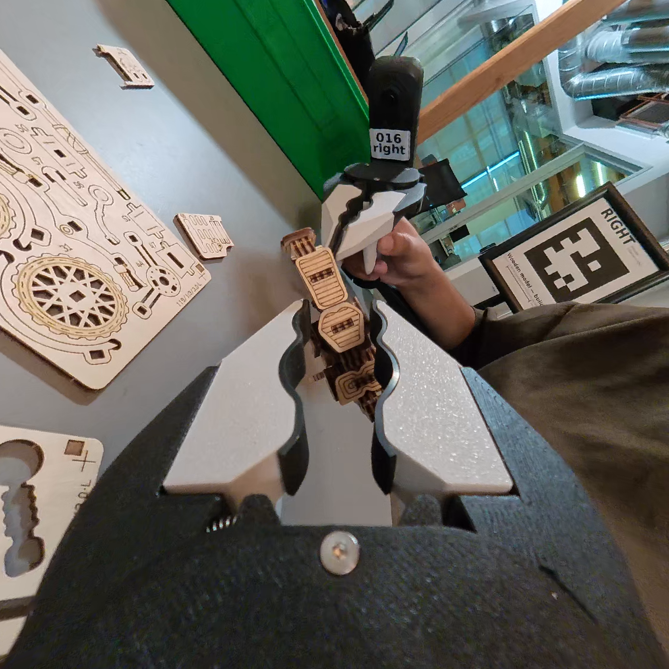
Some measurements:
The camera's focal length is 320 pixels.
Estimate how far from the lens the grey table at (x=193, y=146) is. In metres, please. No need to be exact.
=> I'd say 0.23 m.
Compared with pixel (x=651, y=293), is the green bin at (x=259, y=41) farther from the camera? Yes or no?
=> No
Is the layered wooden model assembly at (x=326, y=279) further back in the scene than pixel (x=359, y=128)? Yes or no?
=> No
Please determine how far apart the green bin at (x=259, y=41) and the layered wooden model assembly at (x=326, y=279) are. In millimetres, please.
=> I get 314 mm.
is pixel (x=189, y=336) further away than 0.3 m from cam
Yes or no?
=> No
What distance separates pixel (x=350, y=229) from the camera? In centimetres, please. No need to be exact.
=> That's 24 cm.
